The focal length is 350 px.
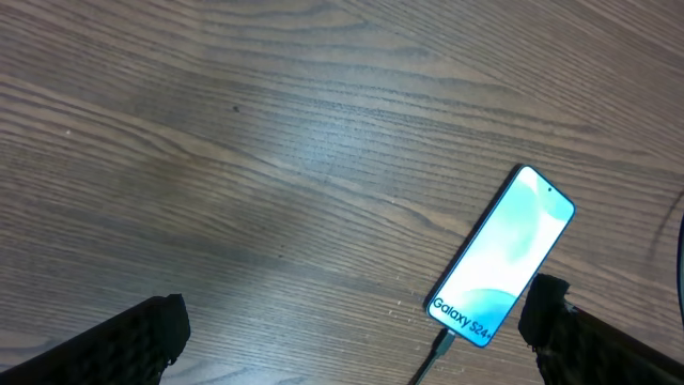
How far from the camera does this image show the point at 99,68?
0.223m

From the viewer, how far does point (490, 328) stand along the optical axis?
0.308 m

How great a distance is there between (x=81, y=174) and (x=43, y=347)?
121mm

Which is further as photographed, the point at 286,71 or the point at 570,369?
the point at 286,71

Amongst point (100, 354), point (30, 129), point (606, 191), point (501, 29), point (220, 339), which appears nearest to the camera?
point (100, 354)

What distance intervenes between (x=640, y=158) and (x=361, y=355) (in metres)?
0.329

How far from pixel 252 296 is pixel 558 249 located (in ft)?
0.926

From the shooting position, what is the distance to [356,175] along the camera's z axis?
272 millimetres

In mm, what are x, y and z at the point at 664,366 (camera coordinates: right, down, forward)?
(58, 31, 63)

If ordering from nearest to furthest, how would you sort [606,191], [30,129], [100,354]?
[100,354] → [30,129] → [606,191]

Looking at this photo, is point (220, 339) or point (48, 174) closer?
point (48, 174)

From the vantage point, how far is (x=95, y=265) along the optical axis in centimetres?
23.6

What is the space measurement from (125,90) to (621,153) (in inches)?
16.81

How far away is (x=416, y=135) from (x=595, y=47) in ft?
0.630

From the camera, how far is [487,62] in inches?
11.29

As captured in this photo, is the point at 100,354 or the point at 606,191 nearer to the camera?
the point at 100,354

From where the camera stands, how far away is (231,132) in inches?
9.69

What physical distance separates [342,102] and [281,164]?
6.5cm

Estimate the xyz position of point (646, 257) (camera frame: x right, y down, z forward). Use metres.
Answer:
(0.314, 0.066, 0.356)

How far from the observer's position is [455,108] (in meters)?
0.285

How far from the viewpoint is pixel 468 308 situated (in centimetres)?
30.1

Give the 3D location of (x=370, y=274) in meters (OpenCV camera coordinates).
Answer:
(0.023, 0.066, 0.285)

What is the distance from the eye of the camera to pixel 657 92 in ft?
1.093
